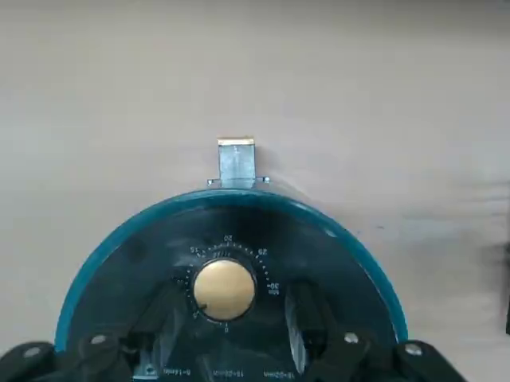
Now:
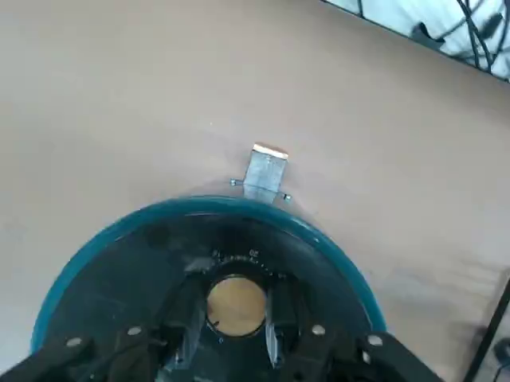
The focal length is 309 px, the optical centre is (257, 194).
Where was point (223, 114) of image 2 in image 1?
[189, 124]
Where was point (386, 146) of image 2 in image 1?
[354, 101]
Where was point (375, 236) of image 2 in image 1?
[373, 190]
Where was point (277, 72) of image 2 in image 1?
[226, 67]
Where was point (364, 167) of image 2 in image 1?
[340, 128]
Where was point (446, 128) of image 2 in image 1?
[407, 63]
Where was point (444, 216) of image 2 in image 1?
[434, 148]
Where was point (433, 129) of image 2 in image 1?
[394, 68]
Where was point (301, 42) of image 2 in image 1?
[239, 30]
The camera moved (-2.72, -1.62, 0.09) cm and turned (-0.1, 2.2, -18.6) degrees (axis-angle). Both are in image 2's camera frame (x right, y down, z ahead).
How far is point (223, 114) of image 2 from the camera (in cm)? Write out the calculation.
Match in image 1: (189, 124)
Lens distortion: small
Without the rotation = (189, 124) rotated by (0.1, -2.2, 18.6) degrees = (203, 103)
Parallax in x = 203 - 223 = -20 px
Pixels from centre = 203 - 257 = -54 px
Depth = (focal length * move right - pixels from centre * move ahead) / parallax = (309 * (-2.72) - (-54) * 0.09) / (-20) = (-840.48 - (-4.86)) / (-20) = -835.62 / (-20) = 41.8 cm
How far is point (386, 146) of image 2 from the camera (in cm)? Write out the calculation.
Match in image 1: (354, 101)
Lens distortion: small
Without the rotation = (354, 101) rotated by (0.1, -2.2, 18.6) degrees = (366, 135)
Parallax in x = 366 - 386 = -20 px
Pixels from centre = 366 - 257 = 109 px
Depth = (focal length * move right - pixels from centre * move ahead) / parallax = (309 * (-2.72) - 109 * 0.09) / (-20) = (-840.48 - 9.81) / (-20) = -850.29 / (-20) = 42.5 cm
